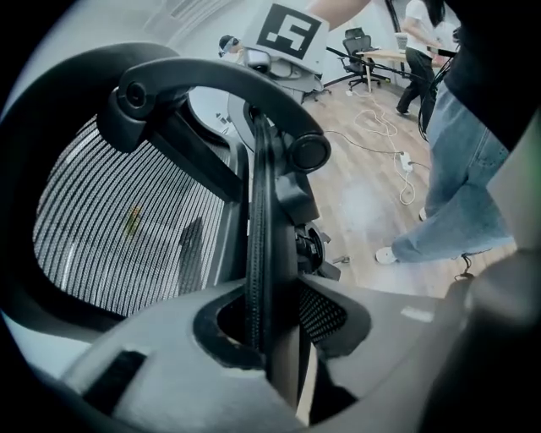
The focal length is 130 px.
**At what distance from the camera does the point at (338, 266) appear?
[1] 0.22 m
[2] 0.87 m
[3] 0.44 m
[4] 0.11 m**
[2]

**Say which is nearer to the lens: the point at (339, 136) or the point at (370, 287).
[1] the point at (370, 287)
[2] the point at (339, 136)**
[1]

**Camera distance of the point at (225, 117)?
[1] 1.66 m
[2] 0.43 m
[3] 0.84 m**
[1]

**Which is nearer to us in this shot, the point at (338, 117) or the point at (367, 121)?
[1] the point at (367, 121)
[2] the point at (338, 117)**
[1]

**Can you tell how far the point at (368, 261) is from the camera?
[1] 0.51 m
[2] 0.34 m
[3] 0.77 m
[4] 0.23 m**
[3]

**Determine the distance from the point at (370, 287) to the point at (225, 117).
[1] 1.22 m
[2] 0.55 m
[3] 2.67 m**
[3]

